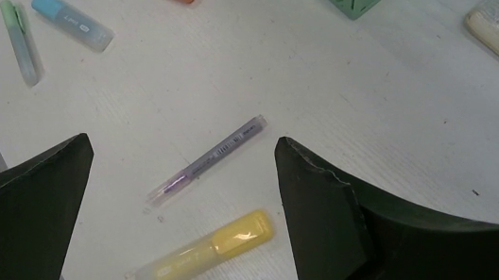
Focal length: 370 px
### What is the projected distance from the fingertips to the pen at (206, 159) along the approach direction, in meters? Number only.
0.08

